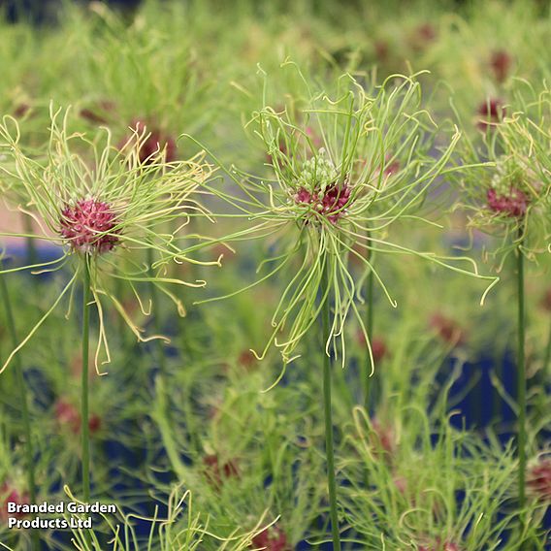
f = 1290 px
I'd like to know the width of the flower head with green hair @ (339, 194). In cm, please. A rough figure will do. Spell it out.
Eleven centimetres.
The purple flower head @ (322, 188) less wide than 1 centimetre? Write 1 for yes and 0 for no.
0
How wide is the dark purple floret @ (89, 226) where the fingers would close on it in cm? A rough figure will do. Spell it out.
Two centimetres.
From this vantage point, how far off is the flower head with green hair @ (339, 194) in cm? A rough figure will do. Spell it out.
Forty-five centimetres.
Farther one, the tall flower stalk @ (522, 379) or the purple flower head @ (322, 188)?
The tall flower stalk.
